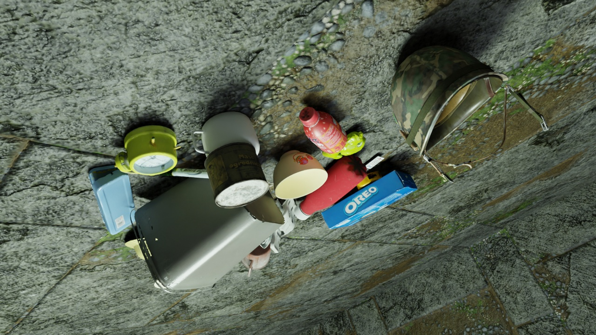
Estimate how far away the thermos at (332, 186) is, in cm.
106.3
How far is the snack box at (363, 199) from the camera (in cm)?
120.2
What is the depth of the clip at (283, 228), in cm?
112.5
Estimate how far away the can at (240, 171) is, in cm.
70.4
